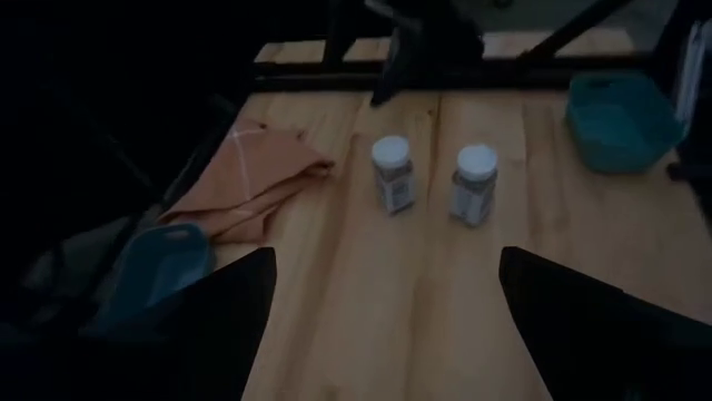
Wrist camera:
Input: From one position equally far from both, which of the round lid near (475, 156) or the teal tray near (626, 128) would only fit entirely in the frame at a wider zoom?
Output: the teal tray
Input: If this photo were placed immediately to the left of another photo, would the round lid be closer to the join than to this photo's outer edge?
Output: yes
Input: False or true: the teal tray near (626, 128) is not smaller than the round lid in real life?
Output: true
